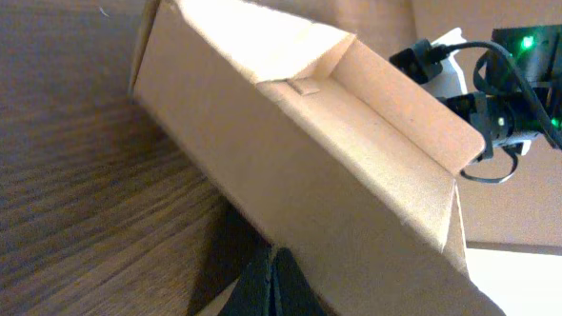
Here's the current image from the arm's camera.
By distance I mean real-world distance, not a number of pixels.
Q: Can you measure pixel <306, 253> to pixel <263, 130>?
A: I get 1.4 in.
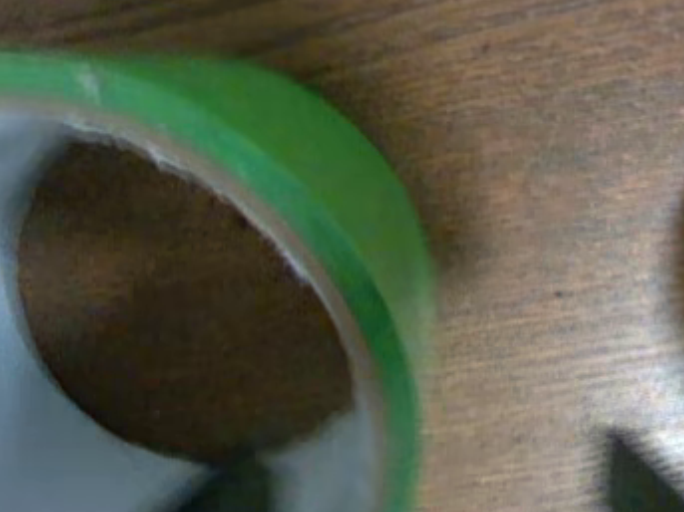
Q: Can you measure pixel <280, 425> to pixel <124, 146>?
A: I get 2.5 in.
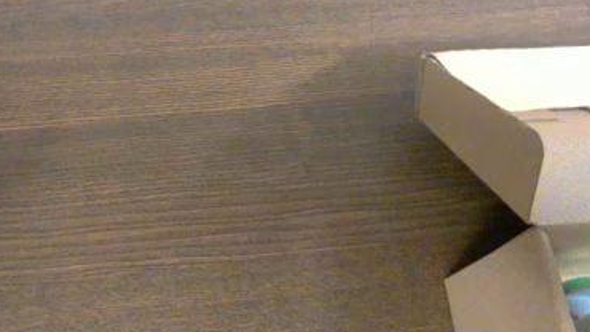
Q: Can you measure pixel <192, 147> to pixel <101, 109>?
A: I get 2.7 in.
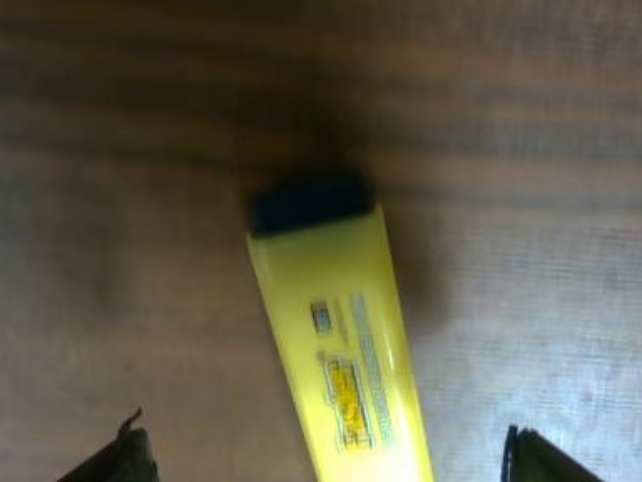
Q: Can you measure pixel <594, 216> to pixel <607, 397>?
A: I get 1.7 in.
